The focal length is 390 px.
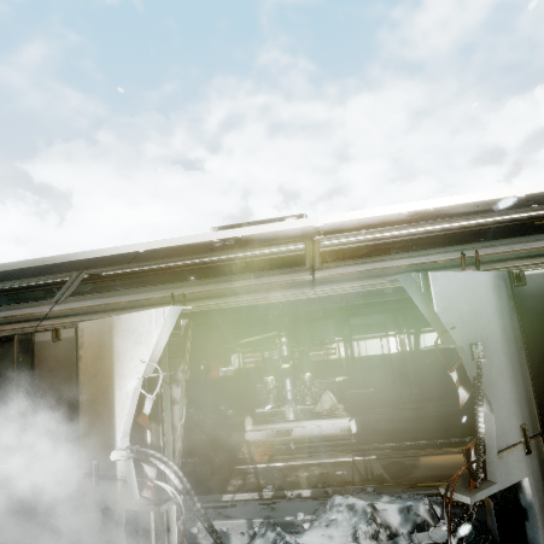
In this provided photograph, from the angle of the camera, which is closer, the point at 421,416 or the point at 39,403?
the point at 39,403

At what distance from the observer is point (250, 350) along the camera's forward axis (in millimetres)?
12970

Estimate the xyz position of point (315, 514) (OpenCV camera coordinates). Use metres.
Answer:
(0.57, 3.12, 4.95)

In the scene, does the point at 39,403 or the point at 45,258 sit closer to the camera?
the point at 39,403

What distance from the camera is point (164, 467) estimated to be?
149 inches

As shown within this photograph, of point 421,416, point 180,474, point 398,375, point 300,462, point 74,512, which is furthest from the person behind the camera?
point 398,375

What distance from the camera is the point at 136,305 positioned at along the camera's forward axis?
5084 millimetres

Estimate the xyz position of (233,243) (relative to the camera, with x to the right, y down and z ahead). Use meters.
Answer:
(-0.71, -0.54, 7.39)

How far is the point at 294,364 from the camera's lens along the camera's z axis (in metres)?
12.5

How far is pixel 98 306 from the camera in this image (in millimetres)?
5262

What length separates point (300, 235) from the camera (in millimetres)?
6947

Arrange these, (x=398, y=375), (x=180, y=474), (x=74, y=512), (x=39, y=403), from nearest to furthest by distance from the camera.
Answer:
1. (x=180, y=474)
2. (x=74, y=512)
3. (x=39, y=403)
4. (x=398, y=375)

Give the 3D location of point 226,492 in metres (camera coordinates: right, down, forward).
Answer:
(-0.83, 4.13, 7.32)

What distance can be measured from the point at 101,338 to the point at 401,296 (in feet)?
28.0

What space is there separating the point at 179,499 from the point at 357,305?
26.9 ft

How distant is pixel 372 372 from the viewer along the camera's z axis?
468 inches

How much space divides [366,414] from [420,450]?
2272 mm

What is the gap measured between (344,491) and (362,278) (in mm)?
4184

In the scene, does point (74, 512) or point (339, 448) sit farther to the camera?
point (339, 448)

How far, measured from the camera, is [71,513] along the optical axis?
182 inches

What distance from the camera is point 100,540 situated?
159 inches

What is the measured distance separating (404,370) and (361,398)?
1785 millimetres

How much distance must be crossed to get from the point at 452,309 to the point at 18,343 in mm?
4954
